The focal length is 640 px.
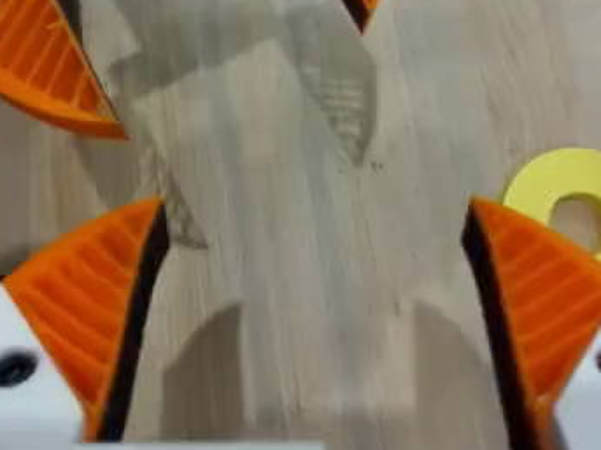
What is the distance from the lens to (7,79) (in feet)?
0.689

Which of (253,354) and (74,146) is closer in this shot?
(253,354)

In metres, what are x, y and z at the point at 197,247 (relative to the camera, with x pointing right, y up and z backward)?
(-0.061, -0.013, -0.377)

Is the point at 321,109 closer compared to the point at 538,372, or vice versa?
the point at 538,372

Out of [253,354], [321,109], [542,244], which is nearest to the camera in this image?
[542,244]

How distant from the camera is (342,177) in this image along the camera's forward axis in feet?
1.255

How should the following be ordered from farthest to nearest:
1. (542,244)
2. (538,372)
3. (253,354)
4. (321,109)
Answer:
1. (321,109)
2. (253,354)
3. (542,244)
4. (538,372)

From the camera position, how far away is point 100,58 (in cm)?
40.5

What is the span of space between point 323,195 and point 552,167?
0.132m

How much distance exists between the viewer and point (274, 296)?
1.214 feet

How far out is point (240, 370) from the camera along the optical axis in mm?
362

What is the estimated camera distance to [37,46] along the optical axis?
0.699ft

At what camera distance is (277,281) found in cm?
37.2

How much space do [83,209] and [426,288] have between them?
0.208 m

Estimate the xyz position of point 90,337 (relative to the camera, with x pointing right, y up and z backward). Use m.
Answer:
(-0.043, -0.023, -0.131)

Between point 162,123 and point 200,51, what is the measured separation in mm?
53

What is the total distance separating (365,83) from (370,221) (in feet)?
0.288

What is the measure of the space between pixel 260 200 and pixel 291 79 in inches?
3.14

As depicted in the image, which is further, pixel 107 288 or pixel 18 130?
pixel 18 130

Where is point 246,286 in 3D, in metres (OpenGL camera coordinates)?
(-0.031, -0.035, -0.372)

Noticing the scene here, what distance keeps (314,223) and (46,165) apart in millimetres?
169

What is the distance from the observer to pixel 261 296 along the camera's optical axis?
0.370 meters

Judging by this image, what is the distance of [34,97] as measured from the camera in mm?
210
